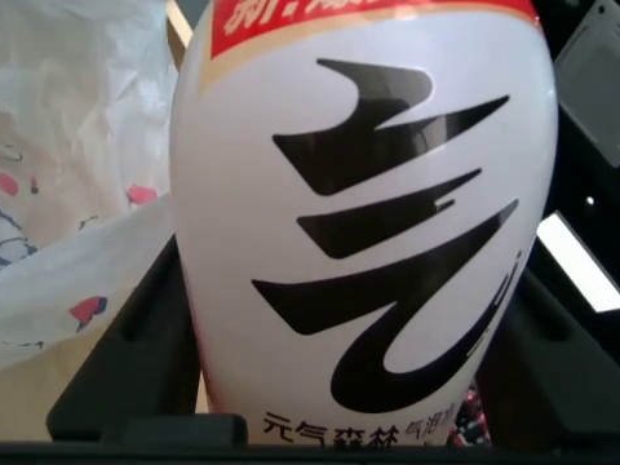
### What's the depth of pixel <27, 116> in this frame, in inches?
11.9in

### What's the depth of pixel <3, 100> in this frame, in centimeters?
29.5cm

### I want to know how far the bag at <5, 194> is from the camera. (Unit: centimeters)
26.3cm

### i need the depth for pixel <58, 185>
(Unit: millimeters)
306mm

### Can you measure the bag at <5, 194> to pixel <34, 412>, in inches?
5.5in

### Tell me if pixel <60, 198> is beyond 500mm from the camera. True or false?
false

